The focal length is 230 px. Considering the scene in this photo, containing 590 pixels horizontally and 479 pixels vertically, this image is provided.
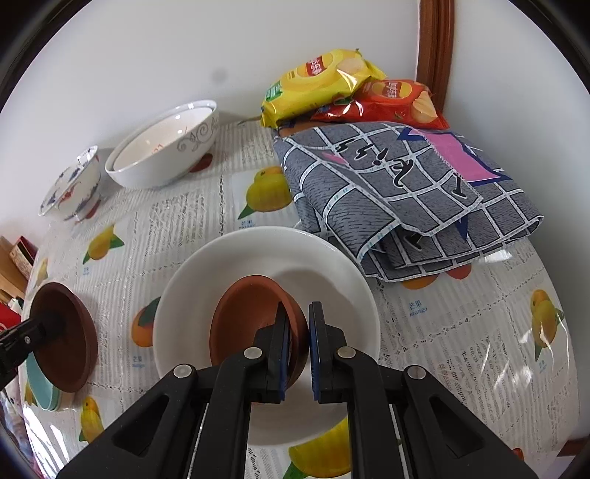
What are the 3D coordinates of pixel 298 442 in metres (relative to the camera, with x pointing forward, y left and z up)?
(0.074, 0.001, -0.084)

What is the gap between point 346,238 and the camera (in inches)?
5.14

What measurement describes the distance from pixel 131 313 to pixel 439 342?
277 mm

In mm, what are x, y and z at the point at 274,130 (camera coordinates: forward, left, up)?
(313, 39, 185)

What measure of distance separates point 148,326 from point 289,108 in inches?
12.34

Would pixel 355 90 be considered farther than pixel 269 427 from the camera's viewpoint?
Yes

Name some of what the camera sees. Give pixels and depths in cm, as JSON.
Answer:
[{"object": "terracotta bowl", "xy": [243, 317], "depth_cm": 12.5}, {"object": "white bowl", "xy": [192, 295], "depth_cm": 12.7}]

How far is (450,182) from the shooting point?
18.9 centimetres

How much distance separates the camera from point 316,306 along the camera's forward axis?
11.1 cm

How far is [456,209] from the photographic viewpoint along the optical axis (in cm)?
16.9

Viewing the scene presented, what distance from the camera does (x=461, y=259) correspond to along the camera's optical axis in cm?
16.6

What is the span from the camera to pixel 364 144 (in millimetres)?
211

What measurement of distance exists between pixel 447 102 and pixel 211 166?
19.74 inches

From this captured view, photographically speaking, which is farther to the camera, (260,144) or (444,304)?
(260,144)

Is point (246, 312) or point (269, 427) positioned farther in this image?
point (246, 312)

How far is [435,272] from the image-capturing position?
0.530 feet

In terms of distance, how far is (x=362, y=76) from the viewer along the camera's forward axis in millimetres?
217

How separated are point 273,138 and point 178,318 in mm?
284
